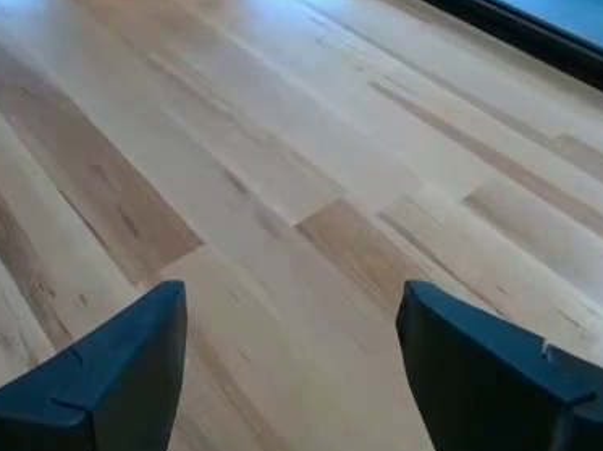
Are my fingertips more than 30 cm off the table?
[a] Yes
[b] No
[b] No
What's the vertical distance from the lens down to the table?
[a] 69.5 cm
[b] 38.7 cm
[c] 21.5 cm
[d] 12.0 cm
[c] 21.5 cm
